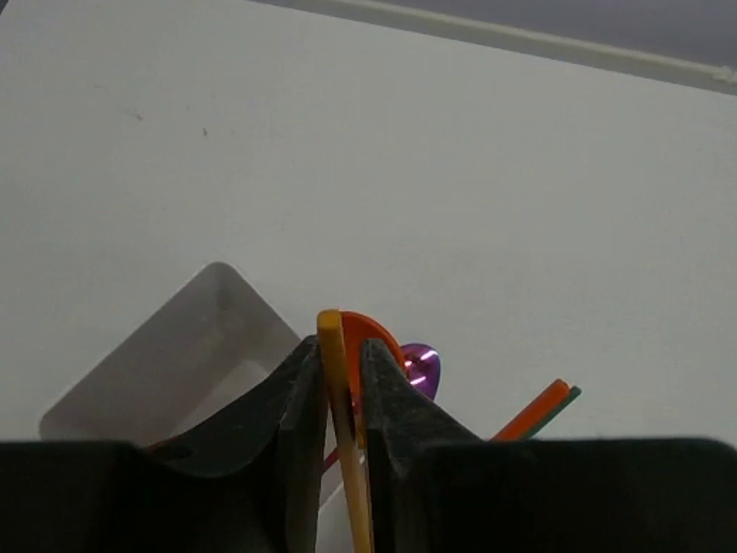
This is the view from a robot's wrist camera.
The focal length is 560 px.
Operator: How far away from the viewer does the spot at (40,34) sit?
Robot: 429 mm
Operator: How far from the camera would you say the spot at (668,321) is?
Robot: 379 mm
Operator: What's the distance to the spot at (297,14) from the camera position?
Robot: 463 mm
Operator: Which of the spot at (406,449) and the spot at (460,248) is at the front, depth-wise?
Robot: The spot at (406,449)
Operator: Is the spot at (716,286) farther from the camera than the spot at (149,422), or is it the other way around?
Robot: The spot at (716,286)
